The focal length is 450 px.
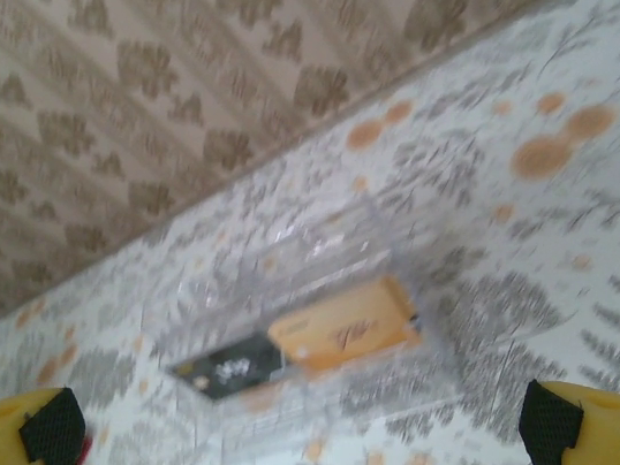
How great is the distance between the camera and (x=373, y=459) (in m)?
0.289

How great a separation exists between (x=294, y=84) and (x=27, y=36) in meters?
0.281

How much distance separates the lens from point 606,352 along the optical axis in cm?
25.1

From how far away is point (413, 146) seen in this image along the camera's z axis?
16.68 inches

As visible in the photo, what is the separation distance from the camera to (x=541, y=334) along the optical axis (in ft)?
0.903

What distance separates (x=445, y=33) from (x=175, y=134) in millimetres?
331

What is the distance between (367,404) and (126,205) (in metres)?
0.467

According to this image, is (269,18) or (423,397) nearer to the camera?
(423,397)

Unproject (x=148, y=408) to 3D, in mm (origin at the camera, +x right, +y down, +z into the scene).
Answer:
(-158, 171, 430)

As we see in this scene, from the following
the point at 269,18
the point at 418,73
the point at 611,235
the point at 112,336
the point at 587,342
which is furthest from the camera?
the point at 112,336

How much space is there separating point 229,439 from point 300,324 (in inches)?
5.51

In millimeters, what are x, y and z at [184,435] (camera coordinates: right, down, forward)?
(-109, 178, 387)

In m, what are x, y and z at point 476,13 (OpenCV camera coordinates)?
(0.174, -0.229, 0.472)

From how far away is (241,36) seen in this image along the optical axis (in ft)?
1.533

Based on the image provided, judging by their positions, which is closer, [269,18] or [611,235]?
[611,235]

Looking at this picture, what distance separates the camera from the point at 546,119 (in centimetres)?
35.7

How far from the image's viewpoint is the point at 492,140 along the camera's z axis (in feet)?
1.230

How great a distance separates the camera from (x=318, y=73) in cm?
50.6

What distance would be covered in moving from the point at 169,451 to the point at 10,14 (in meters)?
0.444

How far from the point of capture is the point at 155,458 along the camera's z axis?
15.39 inches

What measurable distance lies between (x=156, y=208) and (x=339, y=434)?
17.48 inches

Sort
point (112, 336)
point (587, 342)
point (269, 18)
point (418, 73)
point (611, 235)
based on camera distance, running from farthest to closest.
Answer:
point (112, 336), point (418, 73), point (269, 18), point (611, 235), point (587, 342)

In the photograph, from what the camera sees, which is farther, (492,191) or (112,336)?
(112,336)
